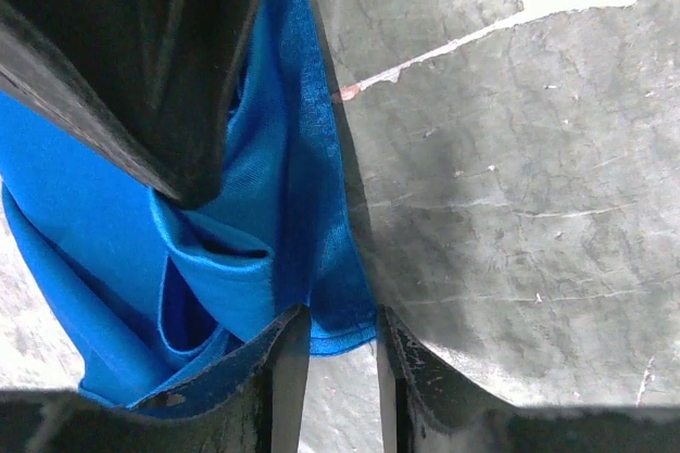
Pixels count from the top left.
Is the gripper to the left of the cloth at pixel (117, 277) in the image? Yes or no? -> no
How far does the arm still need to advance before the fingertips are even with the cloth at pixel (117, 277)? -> Something like 0.9 inches.
